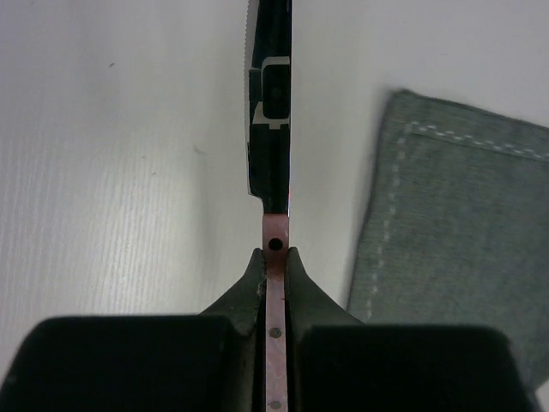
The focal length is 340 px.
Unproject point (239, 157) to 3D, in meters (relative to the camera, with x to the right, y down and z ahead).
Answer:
(-0.028, -0.036, 0.238)

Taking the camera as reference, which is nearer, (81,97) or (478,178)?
(81,97)

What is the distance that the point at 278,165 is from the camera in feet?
0.431

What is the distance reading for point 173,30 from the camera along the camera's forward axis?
21.2 cm

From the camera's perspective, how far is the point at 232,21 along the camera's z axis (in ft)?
0.722

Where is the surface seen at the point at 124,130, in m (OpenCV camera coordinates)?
(-0.100, -0.050, 0.216)

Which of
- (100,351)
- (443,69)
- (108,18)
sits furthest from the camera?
(443,69)

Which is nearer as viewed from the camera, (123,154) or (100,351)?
(100,351)

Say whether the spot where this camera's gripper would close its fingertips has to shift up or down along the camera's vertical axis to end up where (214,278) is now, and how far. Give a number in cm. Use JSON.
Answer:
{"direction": "down", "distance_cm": 3.4}

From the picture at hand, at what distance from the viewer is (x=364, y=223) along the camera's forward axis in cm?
27.3

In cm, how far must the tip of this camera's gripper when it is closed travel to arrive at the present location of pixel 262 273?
4.0

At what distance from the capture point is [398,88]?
25.8 cm

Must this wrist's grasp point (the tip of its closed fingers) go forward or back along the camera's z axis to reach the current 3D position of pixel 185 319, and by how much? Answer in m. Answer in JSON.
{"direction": "back", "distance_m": 0.114}

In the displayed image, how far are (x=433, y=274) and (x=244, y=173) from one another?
0.636ft

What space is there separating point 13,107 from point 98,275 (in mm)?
116

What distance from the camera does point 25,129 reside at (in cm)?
20.2

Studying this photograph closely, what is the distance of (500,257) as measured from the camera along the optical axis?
317mm

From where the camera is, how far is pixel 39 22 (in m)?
0.194

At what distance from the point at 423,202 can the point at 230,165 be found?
16.4 centimetres

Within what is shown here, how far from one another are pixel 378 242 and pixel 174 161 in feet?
0.565

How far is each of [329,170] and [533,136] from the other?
0.650 ft

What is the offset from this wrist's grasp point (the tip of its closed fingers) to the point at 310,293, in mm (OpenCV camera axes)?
(10, 5, -57)

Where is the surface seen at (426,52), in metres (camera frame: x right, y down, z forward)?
(0.115, -0.121, 0.259)

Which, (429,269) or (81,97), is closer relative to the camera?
(81,97)

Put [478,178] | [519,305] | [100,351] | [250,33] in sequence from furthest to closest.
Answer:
[519,305]
[478,178]
[250,33]
[100,351]

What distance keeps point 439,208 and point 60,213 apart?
0.950 feet

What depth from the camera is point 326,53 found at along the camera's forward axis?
24.0cm
